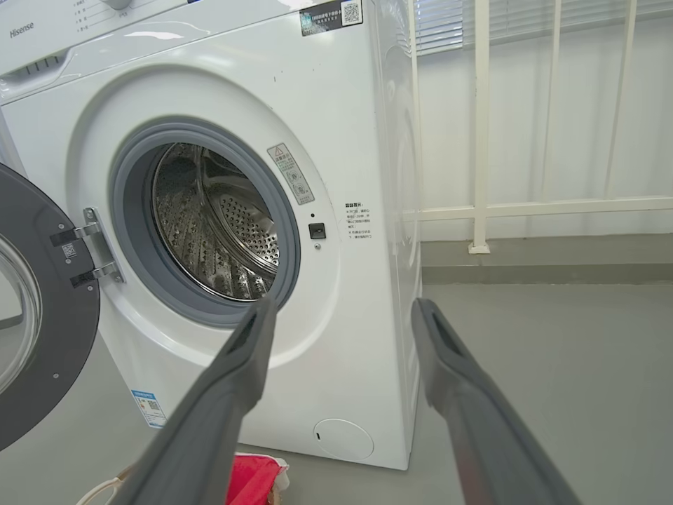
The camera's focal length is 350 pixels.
pixel column 629, row 179 / pixel column 152, row 199 distance (millimetres):
1325
lens-to-pixel column 13, row 52 distance (millimetres):
443
pixel column 249, row 362 or pixel column 582, row 123 in front:
pixel column 249, row 362
depth of pixel column 178, row 200 (millimetres):
718
viewer distance to pixel column 152, row 199 (millimetres):
572
pixel column 636, row 184 depth estimate (millimetres):
1058
